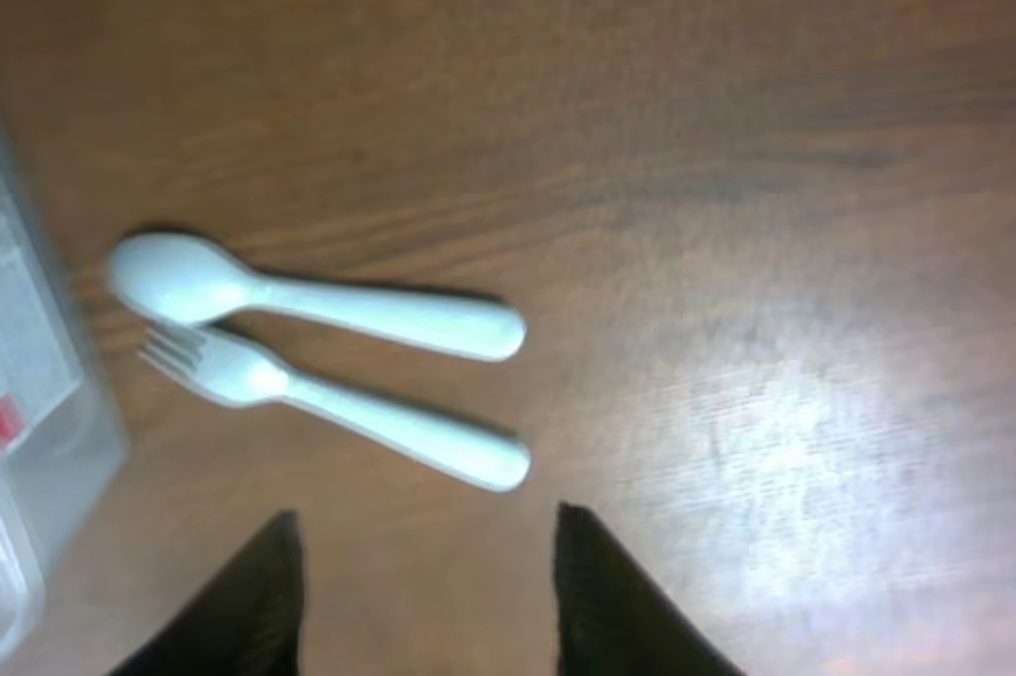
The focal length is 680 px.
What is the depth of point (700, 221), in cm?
25.2
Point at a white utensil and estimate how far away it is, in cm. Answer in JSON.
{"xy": [182, 281], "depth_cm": 25.5}
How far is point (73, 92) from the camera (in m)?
0.24
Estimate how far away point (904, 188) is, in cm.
24.9
